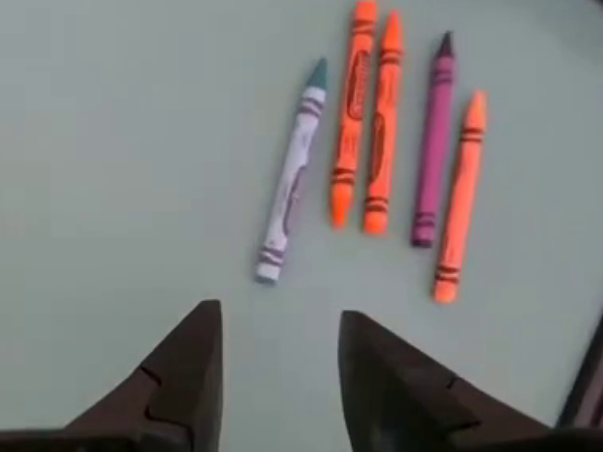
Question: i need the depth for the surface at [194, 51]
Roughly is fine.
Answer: 197 millimeters

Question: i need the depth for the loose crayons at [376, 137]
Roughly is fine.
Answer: 218 millimeters

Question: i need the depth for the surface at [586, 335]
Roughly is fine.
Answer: 251 millimeters

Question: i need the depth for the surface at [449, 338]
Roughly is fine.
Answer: 228 millimeters

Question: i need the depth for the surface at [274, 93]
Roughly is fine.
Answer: 207 millimeters

